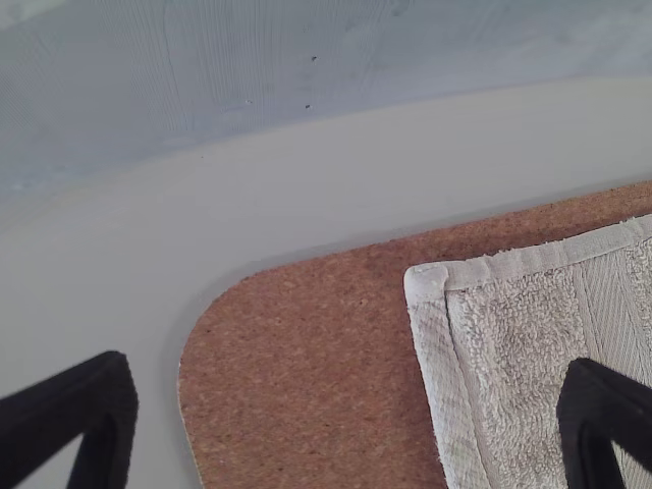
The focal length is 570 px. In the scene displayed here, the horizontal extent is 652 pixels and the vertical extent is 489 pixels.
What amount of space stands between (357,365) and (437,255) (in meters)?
0.044

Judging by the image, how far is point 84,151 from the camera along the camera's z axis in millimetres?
160

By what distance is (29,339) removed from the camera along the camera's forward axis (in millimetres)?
161

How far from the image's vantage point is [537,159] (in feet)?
0.640

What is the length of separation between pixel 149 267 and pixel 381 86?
0.315ft

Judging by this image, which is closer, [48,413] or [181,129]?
[48,413]

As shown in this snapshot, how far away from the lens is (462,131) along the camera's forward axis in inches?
7.61

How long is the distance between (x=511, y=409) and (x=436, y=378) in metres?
0.029

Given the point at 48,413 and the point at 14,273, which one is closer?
the point at 48,413

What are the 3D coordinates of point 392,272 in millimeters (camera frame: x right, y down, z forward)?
(13, 6, 178)

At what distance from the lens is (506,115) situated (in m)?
0.197

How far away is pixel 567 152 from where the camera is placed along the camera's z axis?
0.648 ft

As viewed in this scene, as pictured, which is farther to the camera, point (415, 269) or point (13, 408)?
point (415, 269)

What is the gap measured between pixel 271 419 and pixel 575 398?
0.102 meters

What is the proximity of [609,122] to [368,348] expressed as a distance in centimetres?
13.5

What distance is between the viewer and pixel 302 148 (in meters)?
0.185

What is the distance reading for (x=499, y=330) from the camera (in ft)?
0.584

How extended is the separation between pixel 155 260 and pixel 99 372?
9.3 centimetres

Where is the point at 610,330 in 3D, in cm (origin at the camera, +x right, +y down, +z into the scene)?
(9.5, 2.8, 18.4)

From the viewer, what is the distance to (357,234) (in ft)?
0.593

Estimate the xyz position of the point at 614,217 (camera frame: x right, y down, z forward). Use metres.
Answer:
(0.100, -0.014, 0.193)
